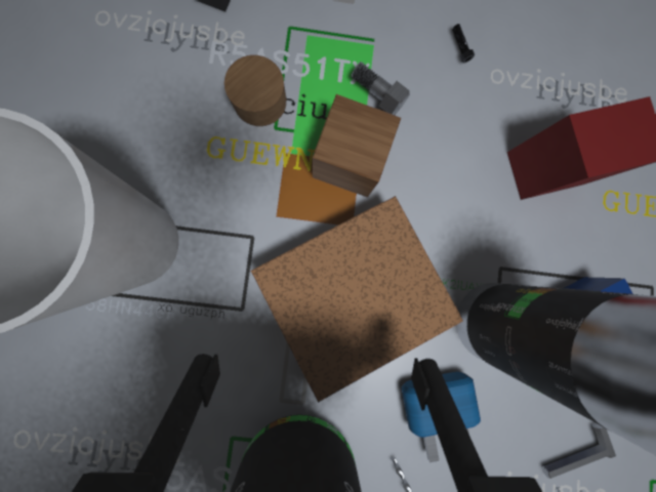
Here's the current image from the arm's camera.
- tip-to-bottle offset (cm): right 10 / up 2 / back 1
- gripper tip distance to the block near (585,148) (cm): 18
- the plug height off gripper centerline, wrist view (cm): down 7
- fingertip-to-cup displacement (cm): left 15 / up 4 / forward 7
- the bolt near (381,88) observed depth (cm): 21
